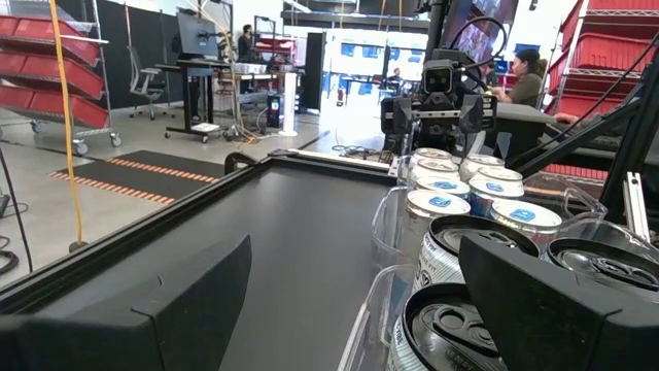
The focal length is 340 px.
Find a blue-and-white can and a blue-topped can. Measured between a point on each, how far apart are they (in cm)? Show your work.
Blue-and-white can: at (490, 191), depth: about 31.5 cm
Blue-topped can: at (454, 187), depth: about 31.6 cm
Gap across the image: about 3.4 cm
Depth gap = 31.6 - 31.5 = 0.1 cm
Distance = sqrt(gap across the image^2 + depth gap^2) = sqrt(3.4^2 + 0.1^2) = 3.4 cm
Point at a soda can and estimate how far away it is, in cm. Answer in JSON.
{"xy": [443, 341], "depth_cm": 10.9}
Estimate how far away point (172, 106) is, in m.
5.68
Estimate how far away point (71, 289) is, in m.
0.35
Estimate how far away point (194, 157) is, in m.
3.84
